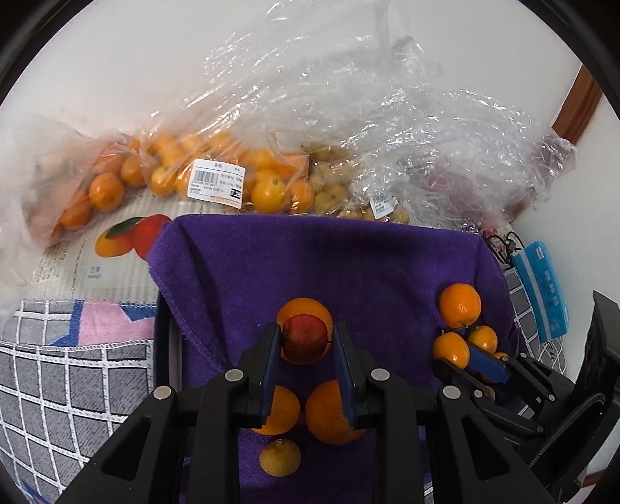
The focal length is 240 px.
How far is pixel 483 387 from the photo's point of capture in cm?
11.6

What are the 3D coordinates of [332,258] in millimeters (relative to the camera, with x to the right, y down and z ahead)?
(18, 5, 194)

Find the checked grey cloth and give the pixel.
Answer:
(69, 388)

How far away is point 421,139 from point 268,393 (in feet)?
0.75

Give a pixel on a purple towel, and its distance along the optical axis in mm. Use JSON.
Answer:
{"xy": [310, 263], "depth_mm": 188}

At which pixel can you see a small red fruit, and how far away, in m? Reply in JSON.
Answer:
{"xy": [305, 338], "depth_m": 0.112}

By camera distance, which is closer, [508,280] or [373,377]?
[373,377]

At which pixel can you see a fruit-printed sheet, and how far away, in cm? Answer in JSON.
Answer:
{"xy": [104, 252], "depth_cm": 15.1}

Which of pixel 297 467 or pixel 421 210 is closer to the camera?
pixel 297 467

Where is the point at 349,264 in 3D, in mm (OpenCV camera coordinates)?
(33, 10, 200)

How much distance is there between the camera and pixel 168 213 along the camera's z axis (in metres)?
0.19

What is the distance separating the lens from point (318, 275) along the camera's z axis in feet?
0.62

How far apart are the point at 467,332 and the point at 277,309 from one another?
188 millimetres

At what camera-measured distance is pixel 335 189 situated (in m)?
0.22

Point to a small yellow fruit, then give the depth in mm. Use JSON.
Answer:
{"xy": [280, 457], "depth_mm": 94}

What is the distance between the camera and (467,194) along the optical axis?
0.21 metres

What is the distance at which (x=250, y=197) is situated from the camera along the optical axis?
7.71 inches

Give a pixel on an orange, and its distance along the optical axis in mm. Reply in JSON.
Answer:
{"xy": [306, 308], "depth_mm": 131}

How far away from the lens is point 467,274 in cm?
23.0

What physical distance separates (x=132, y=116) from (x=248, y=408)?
0.31 meters

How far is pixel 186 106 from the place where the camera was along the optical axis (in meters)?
0.16

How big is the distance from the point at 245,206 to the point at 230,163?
1.65 inches

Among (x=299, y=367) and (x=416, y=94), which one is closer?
(x=299, y=367)
